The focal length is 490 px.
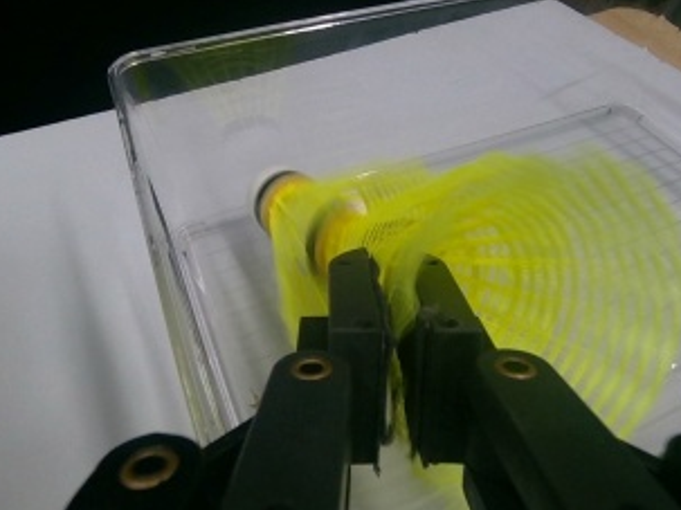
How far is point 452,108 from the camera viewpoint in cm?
27.2

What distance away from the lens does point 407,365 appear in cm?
8.0

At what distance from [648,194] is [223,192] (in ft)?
0.654

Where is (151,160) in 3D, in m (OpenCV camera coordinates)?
(-0.091, -0.046, 0.236)

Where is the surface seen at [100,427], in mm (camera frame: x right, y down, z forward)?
(-76, 55, 154)

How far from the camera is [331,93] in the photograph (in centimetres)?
27.8

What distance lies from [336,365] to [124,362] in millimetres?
126

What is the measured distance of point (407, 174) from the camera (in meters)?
0.236

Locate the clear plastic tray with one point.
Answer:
(201, 113)

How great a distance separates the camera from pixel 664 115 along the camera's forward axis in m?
0.273

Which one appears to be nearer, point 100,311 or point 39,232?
point 100,311

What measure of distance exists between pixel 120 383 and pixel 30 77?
318mm

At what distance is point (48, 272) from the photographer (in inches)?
7.55

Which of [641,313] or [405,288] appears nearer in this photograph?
[405,288]

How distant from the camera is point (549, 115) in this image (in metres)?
0.270

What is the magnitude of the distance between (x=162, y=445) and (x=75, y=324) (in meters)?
0.143

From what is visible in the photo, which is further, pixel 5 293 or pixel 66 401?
pixel 5 293

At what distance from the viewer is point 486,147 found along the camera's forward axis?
0.824ft

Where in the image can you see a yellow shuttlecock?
(495, 268)
